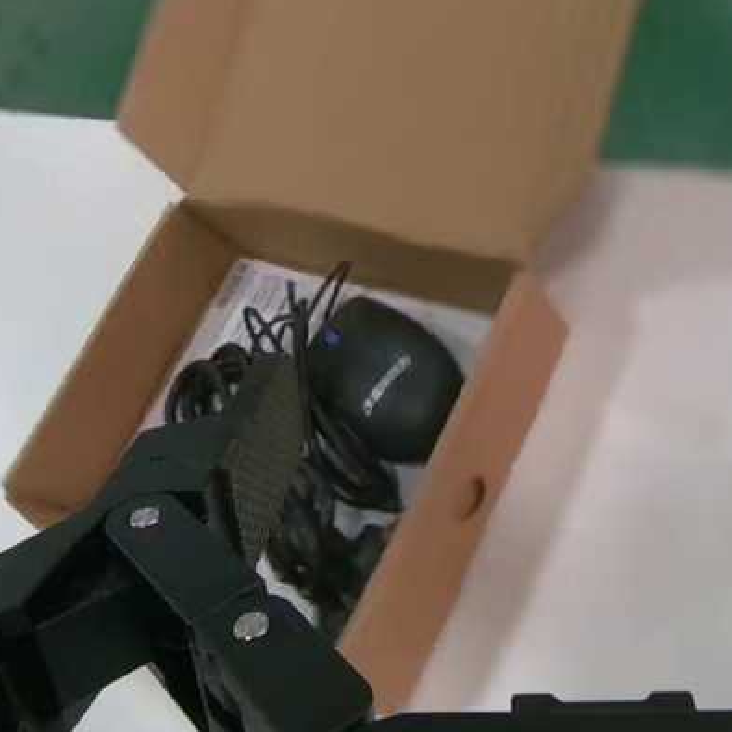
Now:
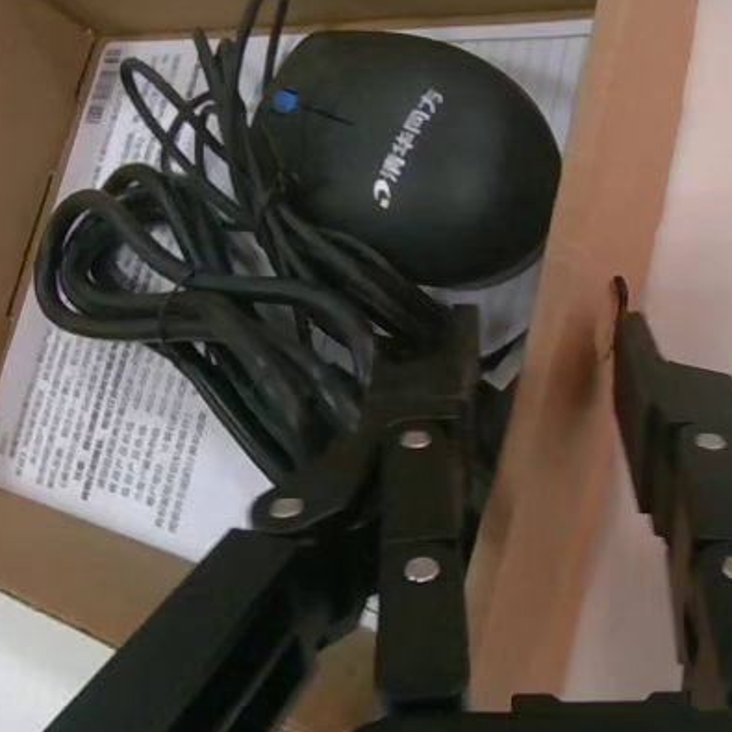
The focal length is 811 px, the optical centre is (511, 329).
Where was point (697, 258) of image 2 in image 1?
[542, 468]
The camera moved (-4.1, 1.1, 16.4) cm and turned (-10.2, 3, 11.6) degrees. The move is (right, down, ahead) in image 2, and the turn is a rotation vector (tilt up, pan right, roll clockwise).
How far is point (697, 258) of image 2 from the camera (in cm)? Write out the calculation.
In image 1: (542, 468)
Lens distortion: small
With the camera's turn undone = (542, 468) rotated by (10.2, -3, -11.6) degrees = (512, 319)
Shift in x = 512 - 697 = -185 px
Pixels from centre = 512 - 511 = 1 px
Depth = (focal length * move right - pixels from centre * move ahead) / shift = (811 * (-4.1) - 1 * 16.4) / (-185) = (-3325.1 - 16.4) / (-185) = -3341.5 / (-185) = 18.1 cm
